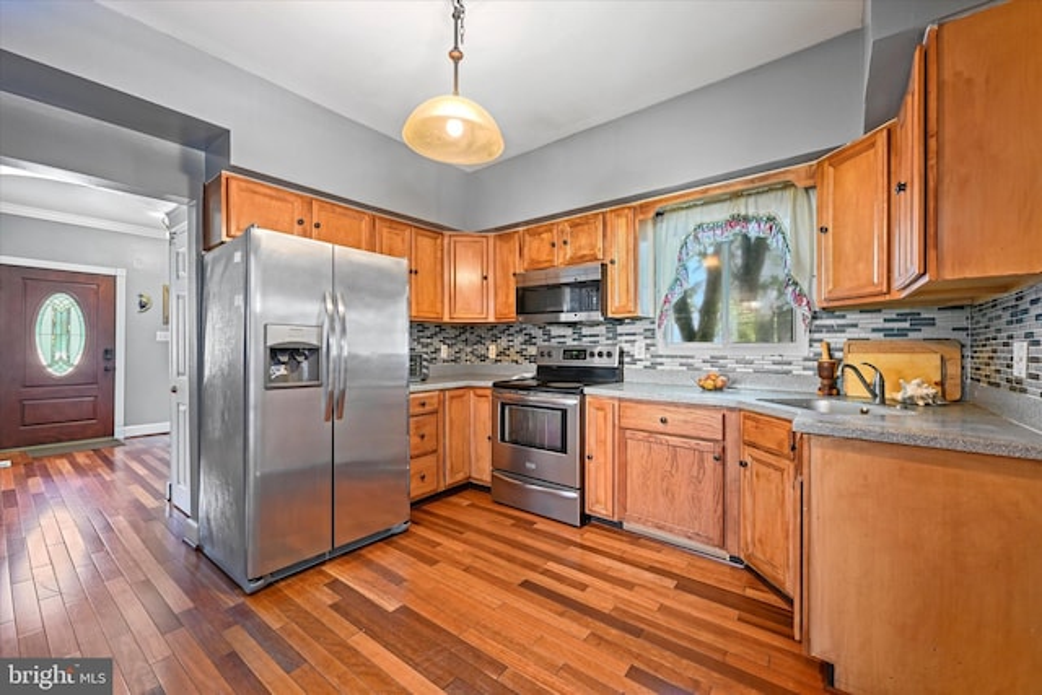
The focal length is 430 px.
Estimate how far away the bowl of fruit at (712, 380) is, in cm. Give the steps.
Edges: (696, 381), (728, 381)
Actual span ≈ 21.1 cm
Apparent span = 728 - 696 = 32 px
Depth = focal length × actual span / apparent span = 430 × 21.1 / 32 = 283.5 cm
